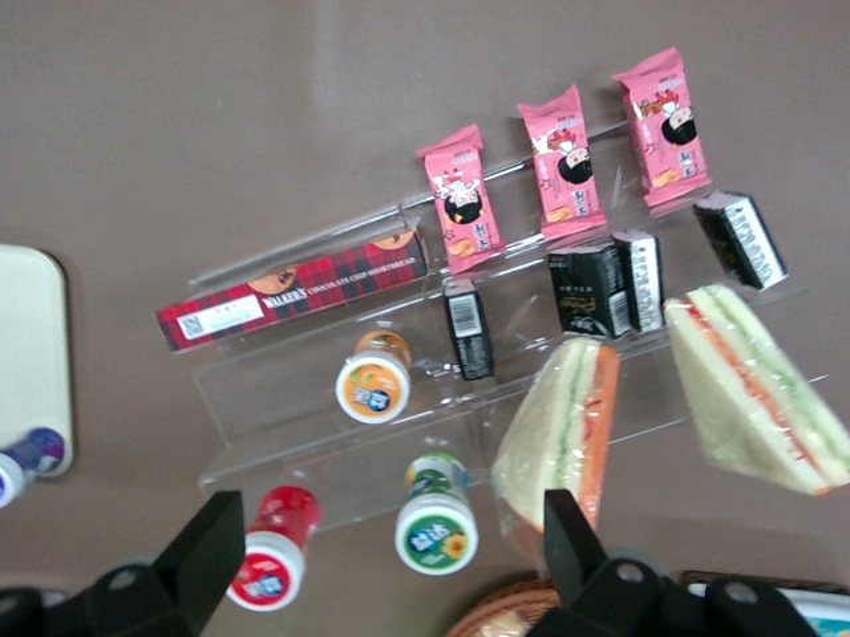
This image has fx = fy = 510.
Do you need to move left to be aligned with the flat bread faces at <566, 426>?
A. Yes B. No
-> B.
Tell me how much farther the gripper must advance to line up with the flat bread faces at <566, 426>.
A. 0.129 meters B. 0.086 meters C. 0.194 meters
-> C.
